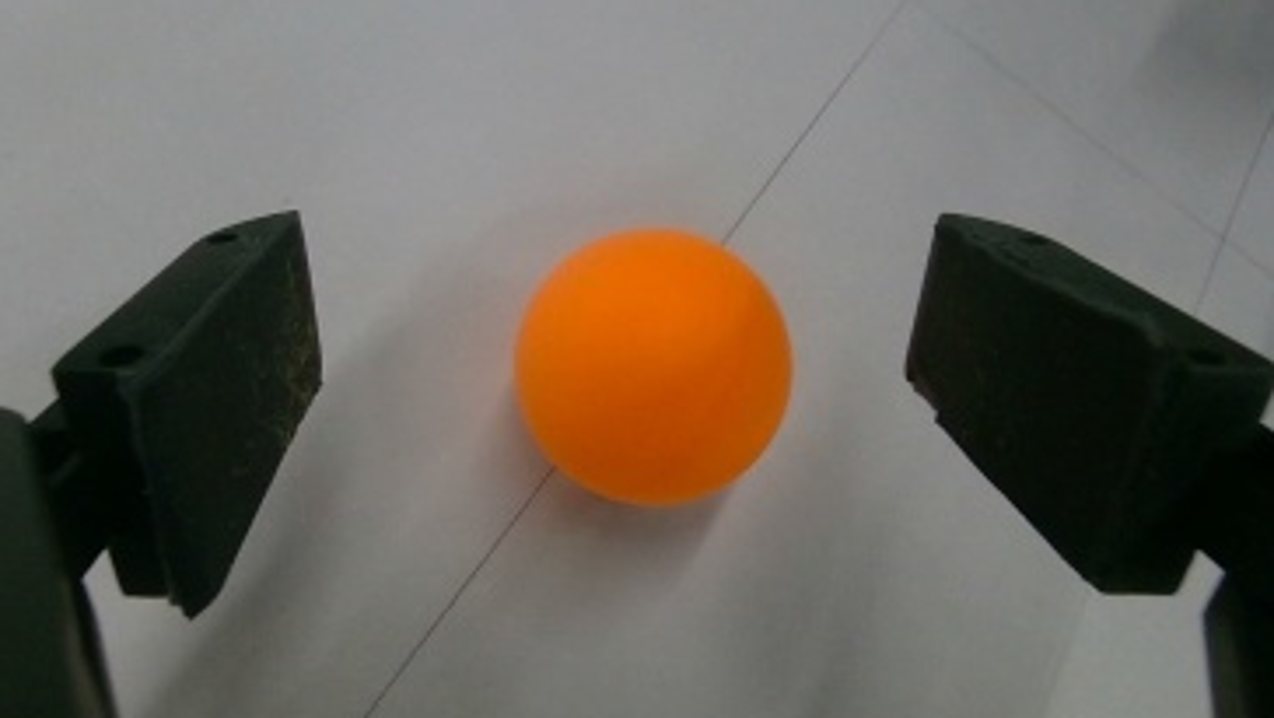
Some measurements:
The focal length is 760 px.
1. For a two-finger grasp, how wide is the orange ball at (656, 366) in cm?
3.8
2. Please tell me the depth of the orange ball at (656, 366) as seen from the camera. [cm]
9.5
